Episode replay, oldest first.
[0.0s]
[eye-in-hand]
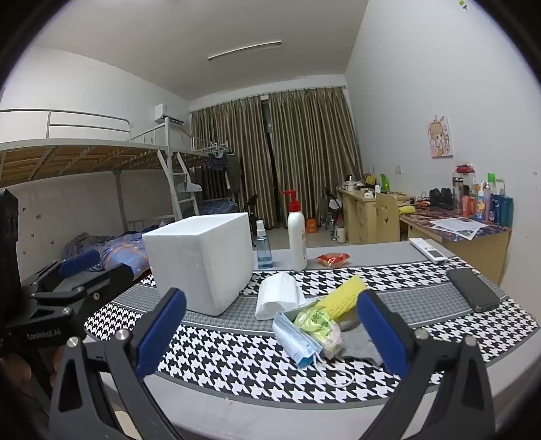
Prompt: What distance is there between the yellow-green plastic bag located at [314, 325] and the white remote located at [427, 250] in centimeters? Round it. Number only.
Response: 43

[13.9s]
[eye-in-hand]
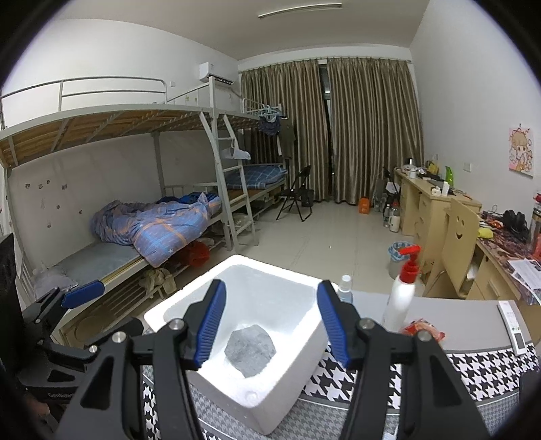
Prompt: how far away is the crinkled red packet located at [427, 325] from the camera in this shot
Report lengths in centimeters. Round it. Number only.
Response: 28

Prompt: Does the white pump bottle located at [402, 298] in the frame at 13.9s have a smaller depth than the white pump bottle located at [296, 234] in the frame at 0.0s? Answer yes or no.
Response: Yes

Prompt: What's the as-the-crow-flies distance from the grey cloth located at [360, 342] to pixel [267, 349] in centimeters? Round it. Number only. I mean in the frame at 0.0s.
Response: 13

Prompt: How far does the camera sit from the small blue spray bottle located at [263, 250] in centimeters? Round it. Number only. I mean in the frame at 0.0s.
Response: 55

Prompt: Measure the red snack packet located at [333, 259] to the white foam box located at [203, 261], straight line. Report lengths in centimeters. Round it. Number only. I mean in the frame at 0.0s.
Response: 32

